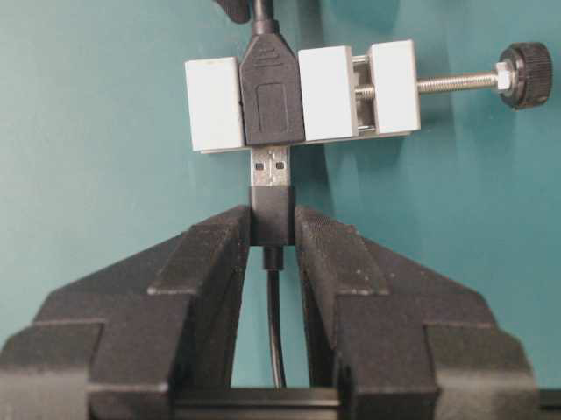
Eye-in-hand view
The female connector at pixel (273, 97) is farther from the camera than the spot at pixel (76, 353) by 8 cm.
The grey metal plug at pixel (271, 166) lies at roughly 17 cm from the camera.
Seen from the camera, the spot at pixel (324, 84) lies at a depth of 15 cm.
